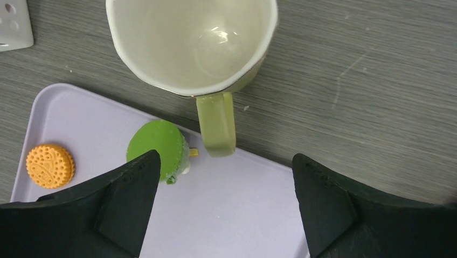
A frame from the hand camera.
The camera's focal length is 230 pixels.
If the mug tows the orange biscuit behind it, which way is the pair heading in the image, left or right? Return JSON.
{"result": "right"}
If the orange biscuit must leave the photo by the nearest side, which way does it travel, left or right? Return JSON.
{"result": "left"}
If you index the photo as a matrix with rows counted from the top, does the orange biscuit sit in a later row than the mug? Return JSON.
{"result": "yes"}
